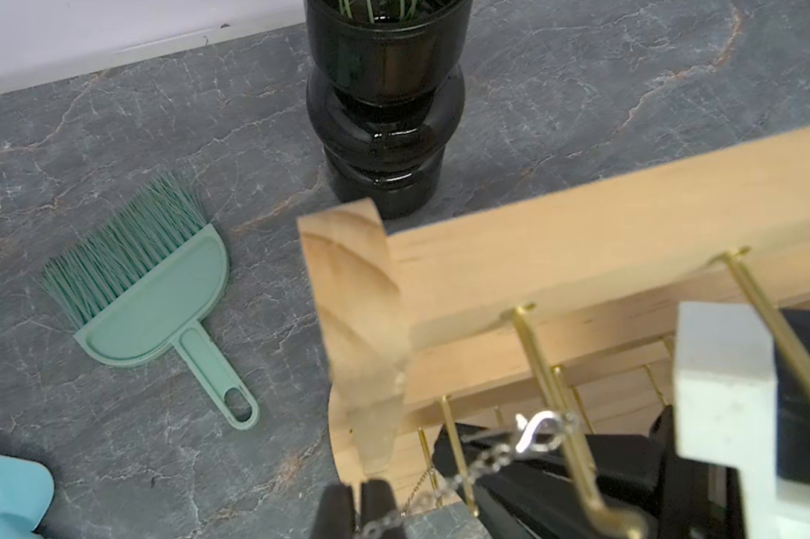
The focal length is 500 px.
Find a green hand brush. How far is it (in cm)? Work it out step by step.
Pixel: (136, 282)
Opposite edges: (108, 222), (228, 422)
Apparent size = sqrt((228 - 108)^2 + (422 - 222)^2) = 233 px
Real size: about 17.7 cm
Depth = focal length * real size / apparent size = 500 * 17.7 / 233 = 38.0 cm
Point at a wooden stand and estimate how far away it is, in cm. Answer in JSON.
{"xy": [607, 250], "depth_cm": 8.4}
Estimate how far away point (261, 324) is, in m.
0.36
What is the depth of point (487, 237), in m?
0.09
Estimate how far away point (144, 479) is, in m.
0.32
